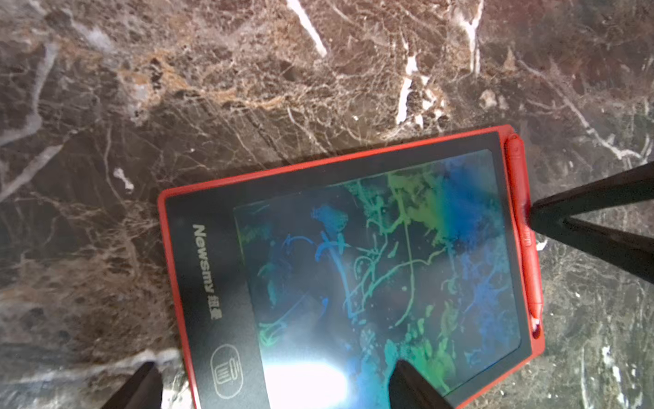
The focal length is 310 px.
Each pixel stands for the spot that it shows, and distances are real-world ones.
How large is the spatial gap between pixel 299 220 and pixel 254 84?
0.060 m

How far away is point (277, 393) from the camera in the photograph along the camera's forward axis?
133 millimetres

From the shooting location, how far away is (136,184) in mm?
108

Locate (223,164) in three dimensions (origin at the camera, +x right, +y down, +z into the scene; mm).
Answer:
(-45, -16, 126)

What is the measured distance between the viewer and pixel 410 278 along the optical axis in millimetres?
174

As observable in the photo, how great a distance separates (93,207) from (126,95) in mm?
41

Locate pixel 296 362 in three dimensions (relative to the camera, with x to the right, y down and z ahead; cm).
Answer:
(-1.4, 6.5, 13.8)

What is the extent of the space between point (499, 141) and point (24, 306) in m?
0.253

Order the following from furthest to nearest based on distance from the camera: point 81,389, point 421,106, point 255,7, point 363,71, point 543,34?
1. point 543,34
2. point 421,106
3. point 363,71
4. point 255,7
5. point 81,389

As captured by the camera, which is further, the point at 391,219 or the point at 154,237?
the point at 391,219

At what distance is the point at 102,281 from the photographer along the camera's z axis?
101 mm

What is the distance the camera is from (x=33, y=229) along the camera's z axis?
0.090 m

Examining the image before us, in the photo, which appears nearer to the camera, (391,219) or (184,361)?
(184,361)

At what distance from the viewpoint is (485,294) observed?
0.206 metres

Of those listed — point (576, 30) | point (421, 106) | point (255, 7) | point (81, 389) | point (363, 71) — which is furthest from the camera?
point (576, 30)

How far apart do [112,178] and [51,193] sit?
2.0cm

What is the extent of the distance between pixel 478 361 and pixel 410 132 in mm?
131

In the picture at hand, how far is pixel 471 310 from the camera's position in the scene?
0.651ft

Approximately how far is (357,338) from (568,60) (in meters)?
0.260

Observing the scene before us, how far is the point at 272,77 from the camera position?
0.456 feet

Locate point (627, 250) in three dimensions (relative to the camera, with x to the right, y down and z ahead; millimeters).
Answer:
(145, 21, 183)

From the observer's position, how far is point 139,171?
0.356 feet

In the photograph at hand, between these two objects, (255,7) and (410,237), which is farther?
(410,237)
